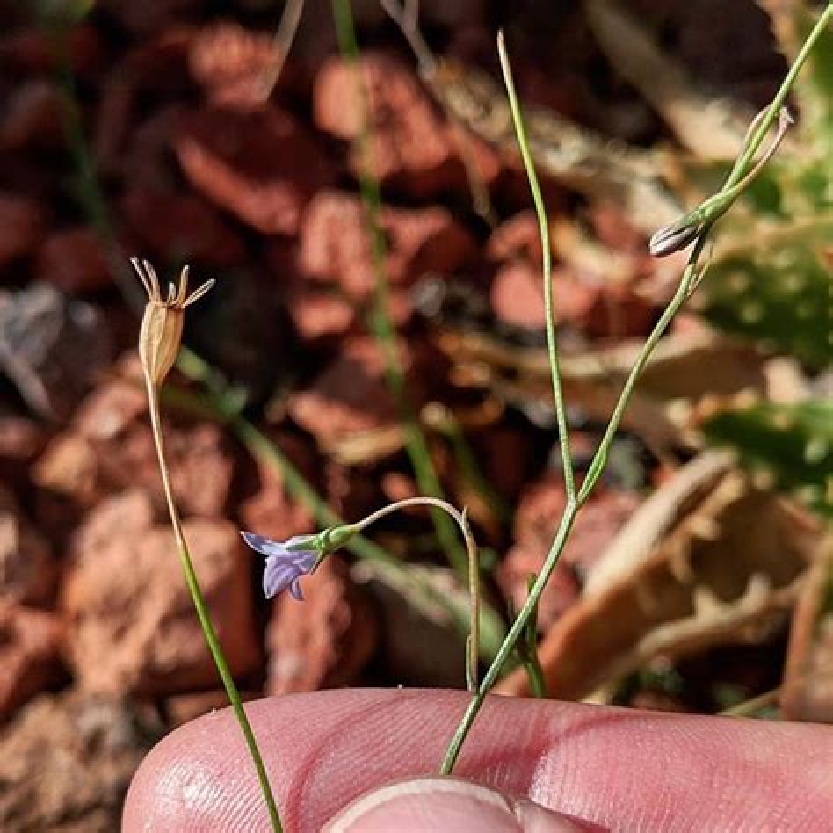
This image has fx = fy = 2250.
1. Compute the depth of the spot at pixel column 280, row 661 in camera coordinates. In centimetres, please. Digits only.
25.0
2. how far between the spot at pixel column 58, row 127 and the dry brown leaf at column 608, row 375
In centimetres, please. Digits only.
8.8
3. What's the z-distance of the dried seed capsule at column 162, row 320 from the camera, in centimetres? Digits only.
15.9
